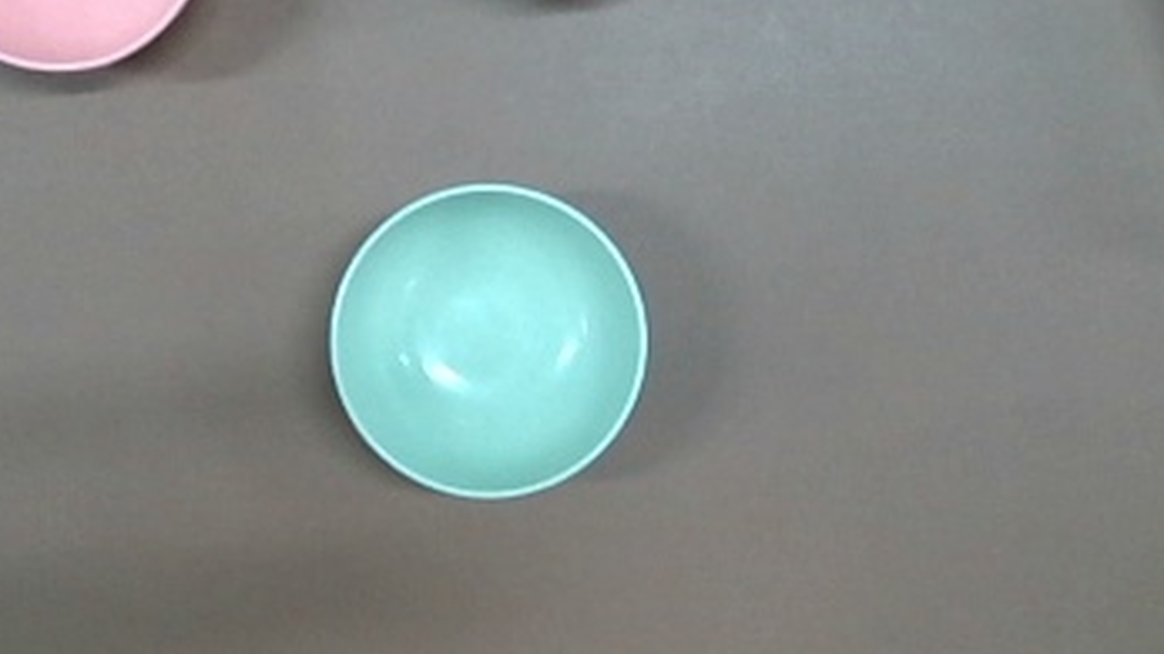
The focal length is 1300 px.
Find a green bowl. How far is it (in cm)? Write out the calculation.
Position in the image: (491, 340)
Opposite edges: (333, 342), (645, 342)
Size in pixels = 645 - 333 = 312 px
Real size ≈ 13.8 cm
Distance = focal length * real size / size in pixels = 1300 * 13.8 / 312 = 57.5 cm
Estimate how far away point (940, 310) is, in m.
0.597
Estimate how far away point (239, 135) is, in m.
0.595
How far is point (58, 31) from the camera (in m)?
0.576
